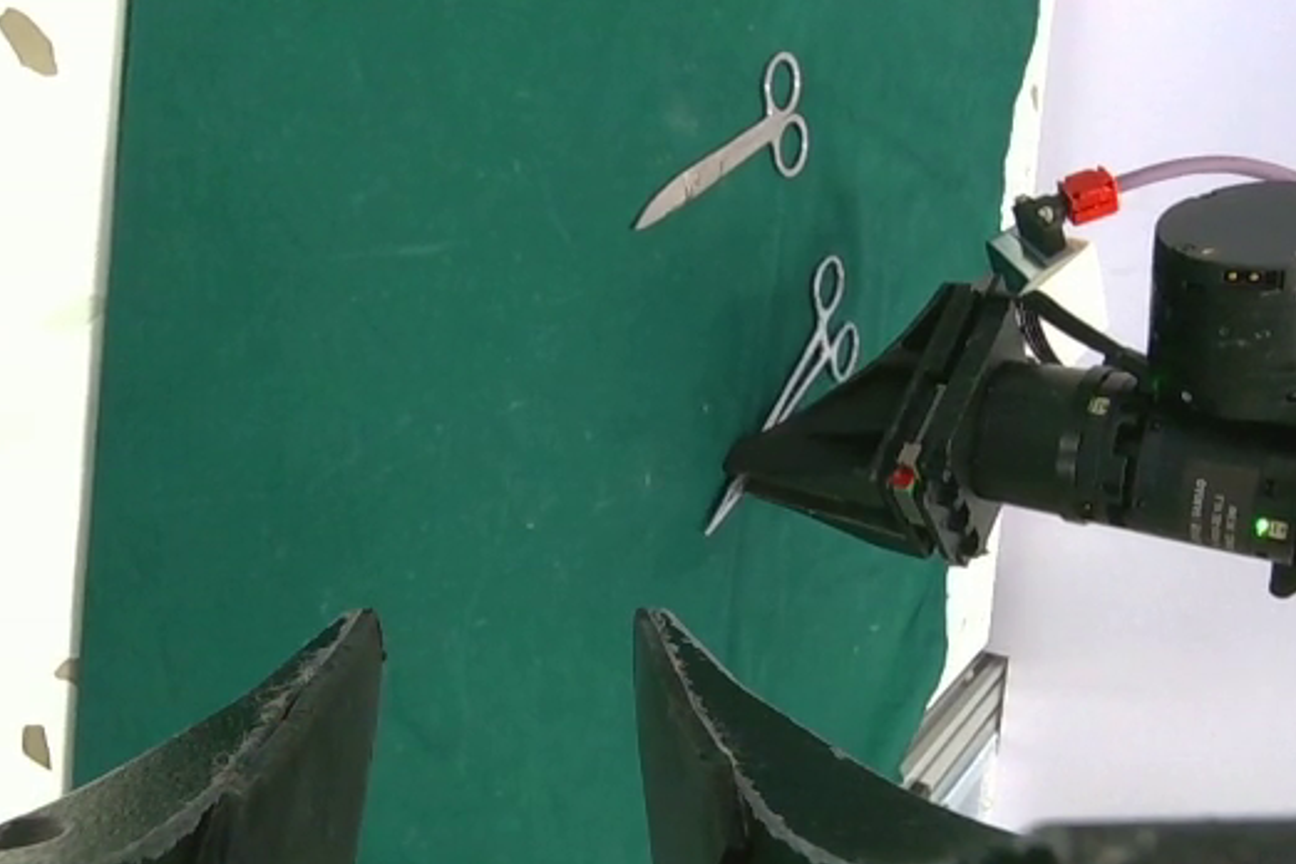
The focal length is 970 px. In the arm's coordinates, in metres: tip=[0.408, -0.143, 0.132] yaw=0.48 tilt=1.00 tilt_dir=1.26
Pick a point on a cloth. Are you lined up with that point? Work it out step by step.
Cloth: at (410, 386)
Where the gripper would land if it went straight down: (146, 492)
Offset right in the image ≈ 0.081 m
Offset up in the image ≈ 0.017 m
Image right, in the arm's axes = (cos(yaw), sin(yaw)) = (cos(0.48), sin(0.48)) = (0.887, 0.462)
Image up, in the arm's axes = (-sin(yaw), cos(yaw)) = (-0.462, 0.887)
Move = offset right · image right + offset up · image up = 0.081 · (0.887, 0.462) + 0.017 · (-0.462, 0.887) = (0.064, 0.053) m
Goal = tip + move = (0.408, -0.143) + (0.064, 0.053) = (0.472, -0.090) m
Distance to move = √(0.064² + 0.053²) = 0.083 m
Lined up (within 0.02 m)? 0.083 ≥ 0.02, so no
